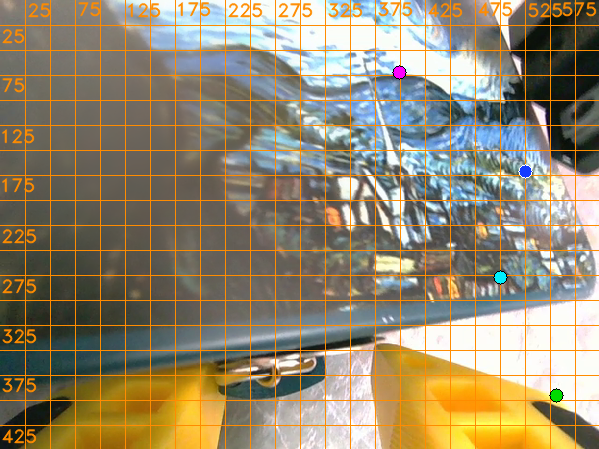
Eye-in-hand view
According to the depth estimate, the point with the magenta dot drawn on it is 75 mm from the camera.
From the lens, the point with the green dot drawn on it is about 197 mm away.
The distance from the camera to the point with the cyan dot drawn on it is 70 mm.
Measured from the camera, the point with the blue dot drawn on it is 88 mm away.
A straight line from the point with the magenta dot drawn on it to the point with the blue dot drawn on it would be 41 mm long.
